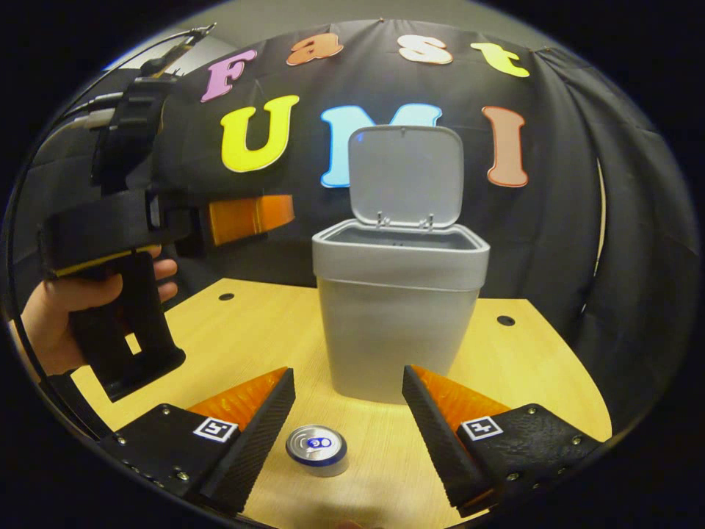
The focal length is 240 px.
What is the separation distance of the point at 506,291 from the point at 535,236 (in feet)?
0.777

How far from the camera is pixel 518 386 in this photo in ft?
0.942

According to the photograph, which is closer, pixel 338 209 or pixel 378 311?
pixel 378 311

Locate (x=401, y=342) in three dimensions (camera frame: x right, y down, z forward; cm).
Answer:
(5.9, 10.6, 26.1)

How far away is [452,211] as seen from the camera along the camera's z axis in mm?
364

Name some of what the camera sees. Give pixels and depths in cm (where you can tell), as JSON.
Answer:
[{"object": "grey garbage bin", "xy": [399, 316], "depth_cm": 24.8}, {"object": "black cloth wall", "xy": [612, 243]}, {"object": "wooden desk", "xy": [258, 338], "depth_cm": 46.4}, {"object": "pop can", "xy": [317, 447]}]

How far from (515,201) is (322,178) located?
58.8cm

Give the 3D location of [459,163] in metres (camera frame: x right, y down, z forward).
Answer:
(0.175, -0.189, 0.322)

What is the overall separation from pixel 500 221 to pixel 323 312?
2.021 feet

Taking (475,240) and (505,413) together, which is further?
(475,240)

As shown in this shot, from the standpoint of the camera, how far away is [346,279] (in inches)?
9.74

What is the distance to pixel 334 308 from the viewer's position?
0.268 metres

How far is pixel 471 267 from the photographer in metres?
0.214

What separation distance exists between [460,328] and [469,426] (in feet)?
0.658

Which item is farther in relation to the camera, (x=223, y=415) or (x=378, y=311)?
(x=378, y=311)

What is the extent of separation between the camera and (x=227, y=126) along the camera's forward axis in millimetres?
594

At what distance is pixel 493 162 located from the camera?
0.523m

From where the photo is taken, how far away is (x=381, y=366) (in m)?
0.282
